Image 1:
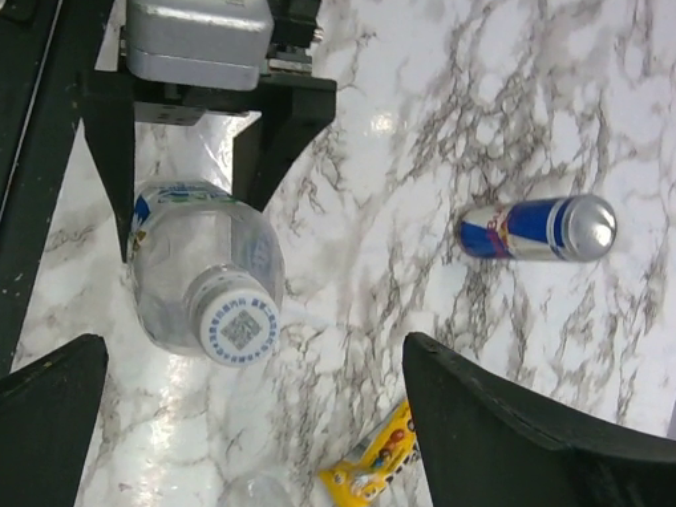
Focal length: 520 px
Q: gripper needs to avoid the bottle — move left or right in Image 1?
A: Right
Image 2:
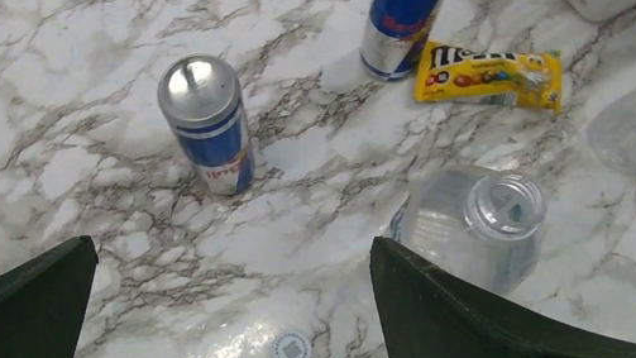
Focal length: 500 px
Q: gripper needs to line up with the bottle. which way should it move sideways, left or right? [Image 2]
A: Right
